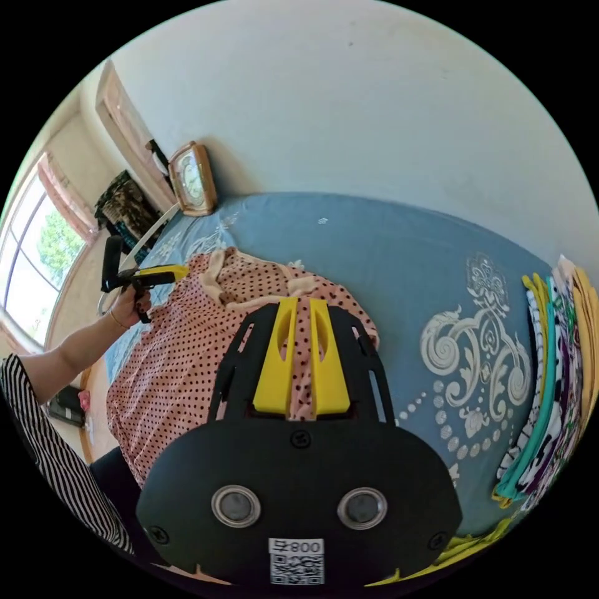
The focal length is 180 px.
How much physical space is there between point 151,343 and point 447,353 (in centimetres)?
58.6

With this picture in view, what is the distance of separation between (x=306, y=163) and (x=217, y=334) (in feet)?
1.516

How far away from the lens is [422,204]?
0.300m

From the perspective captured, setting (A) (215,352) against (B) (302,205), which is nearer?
(A) (215,352)

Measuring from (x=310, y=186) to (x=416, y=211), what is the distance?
0.291 m

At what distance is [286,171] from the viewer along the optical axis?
0.427m

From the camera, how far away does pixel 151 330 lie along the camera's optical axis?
0.345 m

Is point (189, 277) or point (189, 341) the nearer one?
point (189, 341)

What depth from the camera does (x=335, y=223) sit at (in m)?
0.342

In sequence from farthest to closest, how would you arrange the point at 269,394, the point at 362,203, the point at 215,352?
the point at 362,203 → the point at 215,352 → the point at 269,394

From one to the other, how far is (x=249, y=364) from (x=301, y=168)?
0.511m

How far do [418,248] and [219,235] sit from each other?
1.722ft

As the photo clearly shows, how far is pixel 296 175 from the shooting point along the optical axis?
42.1 centimetres

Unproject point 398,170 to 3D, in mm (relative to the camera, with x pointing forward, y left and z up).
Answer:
(272, -206, 286)

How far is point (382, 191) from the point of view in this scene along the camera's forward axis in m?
0.336

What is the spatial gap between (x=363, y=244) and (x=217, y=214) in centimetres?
56.8

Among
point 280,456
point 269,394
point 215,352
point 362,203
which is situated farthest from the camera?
point 362,203

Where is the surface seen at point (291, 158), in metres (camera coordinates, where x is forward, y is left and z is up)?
(0.378, 0.025, 0.396)

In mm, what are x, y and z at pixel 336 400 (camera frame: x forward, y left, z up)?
(61, -13, -37)

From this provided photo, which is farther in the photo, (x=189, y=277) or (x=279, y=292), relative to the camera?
(x=189, y=277)

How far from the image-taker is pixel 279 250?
0.356 metres

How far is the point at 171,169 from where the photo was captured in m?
0.559

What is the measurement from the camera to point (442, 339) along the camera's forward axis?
0.187 meters
